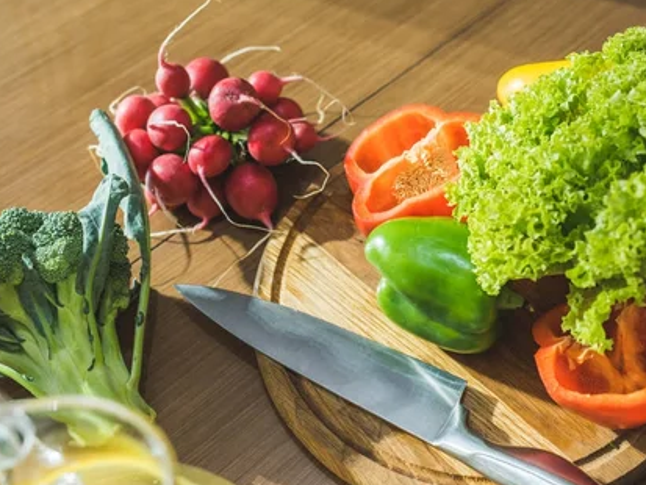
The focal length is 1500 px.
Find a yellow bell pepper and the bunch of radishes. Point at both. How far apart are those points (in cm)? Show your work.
Yellow bell pepper: at (524, 77), depth ≈ 101.3 cm
Bunch of radishes: at (213, 138), depth ≈ 99.7 cm
Gap in the image plane ≈ 21.3 cm
Depth gap = 101.3 - 99.7 = 1.6 cm
Distance = √(gap in the image plane² + depth gap²) = √(21.3² + 1.6²) = 21.4 cm
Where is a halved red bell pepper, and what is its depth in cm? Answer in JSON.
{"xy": [624, 363], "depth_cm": 90.5}
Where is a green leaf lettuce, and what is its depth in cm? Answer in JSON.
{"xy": [604, 174], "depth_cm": 86.2}
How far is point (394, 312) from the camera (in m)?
0.947
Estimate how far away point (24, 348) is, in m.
0.905
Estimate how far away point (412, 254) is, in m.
0.925
